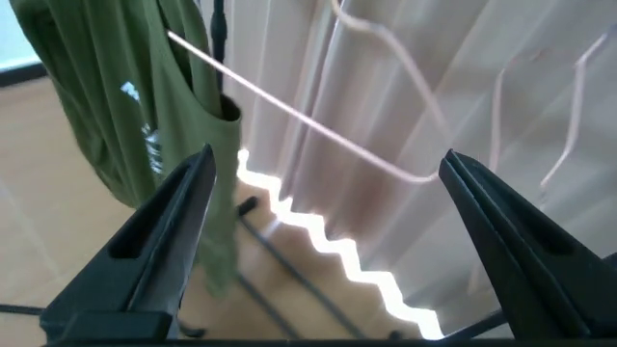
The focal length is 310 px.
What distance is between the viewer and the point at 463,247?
770 mm

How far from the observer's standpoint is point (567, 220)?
1.884ft

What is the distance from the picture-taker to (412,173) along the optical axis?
2.423 ft
